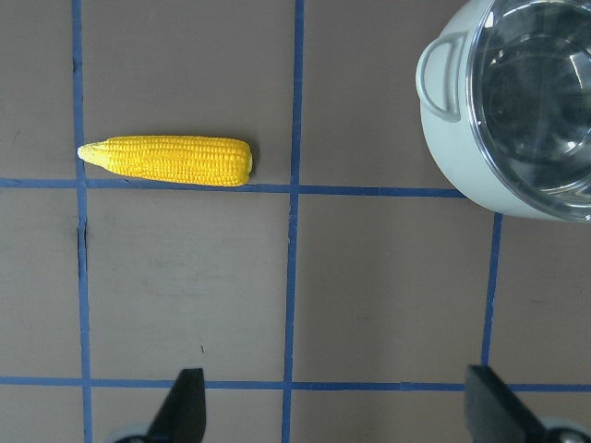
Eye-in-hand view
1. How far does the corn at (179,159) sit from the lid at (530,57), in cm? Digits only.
37.7
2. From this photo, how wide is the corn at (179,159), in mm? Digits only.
47
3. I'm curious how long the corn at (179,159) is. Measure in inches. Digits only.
7.3
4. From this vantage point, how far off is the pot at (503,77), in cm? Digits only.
44.3
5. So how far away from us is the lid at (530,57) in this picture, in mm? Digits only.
441
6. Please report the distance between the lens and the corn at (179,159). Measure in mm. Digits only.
437
